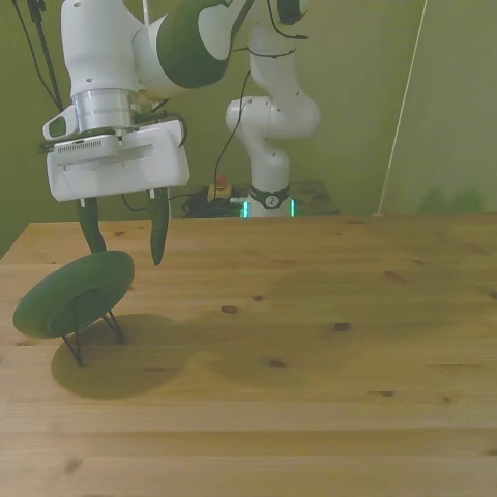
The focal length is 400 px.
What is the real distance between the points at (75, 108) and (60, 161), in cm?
8.1
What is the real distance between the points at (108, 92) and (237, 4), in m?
0.229
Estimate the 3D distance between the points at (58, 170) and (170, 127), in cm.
17.0
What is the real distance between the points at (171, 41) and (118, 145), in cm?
13.8
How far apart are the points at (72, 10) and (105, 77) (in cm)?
8.2
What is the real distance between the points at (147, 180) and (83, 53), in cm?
16.6
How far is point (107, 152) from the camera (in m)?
0.521
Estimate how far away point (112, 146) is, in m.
0.515
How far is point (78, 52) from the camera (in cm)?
47.9
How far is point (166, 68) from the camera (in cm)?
50.8
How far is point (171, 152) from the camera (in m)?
0.488
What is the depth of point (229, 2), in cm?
53.4
